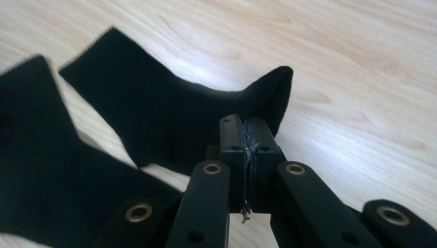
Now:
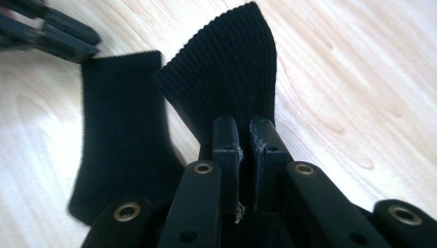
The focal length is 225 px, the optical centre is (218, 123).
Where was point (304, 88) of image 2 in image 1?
[191, 33]
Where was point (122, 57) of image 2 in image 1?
[8, 73]
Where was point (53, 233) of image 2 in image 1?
out of view
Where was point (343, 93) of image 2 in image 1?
[230, 22]
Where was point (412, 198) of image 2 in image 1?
[326, 88]
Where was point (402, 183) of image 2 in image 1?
[312, 79]
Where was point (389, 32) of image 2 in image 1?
out of view
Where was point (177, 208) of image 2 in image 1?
on the gripper
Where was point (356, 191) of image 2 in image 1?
hidden
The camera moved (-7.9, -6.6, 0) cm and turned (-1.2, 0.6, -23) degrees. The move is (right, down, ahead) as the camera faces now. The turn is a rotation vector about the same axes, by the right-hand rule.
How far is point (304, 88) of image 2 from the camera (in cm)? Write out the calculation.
In image 1: (191, 33)
Lens distortion: small
With the camera's turn undone = (191, 33) rotated by (1.2, -0.6, 23) degrees = (227, 24)
Shift in x = 227 − 304 = -77 px
Pixels from centre = 227 − 218 = 9 px
Depth = (focal length × move right − pixels from centre × move ahead) / shift = (225 × (-7.9) − 9 × 0) / (-77) = (-1777.5 − 0) / (-77) = -1777.5 / (-77) = 23.1 cm
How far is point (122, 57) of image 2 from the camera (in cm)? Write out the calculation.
In image 1: (8, 73)
Lens distortion: small
With the camera's turn undone = (8, 73) rotated by (1.2, -0.6, 23) degrees = (40, -12)
Shift in x = 40 − 122 = -82 px
Pixels from centre = 40 − 218 = -178 px
Depth = (focal length × move right − pixels from centre × move ahead) / shift = (225 × (-7.9) − (-178) × 0) / (-82) = (-1777.5 − 0) / (-82) = -1777.5 / (-82) = 21.7 cm
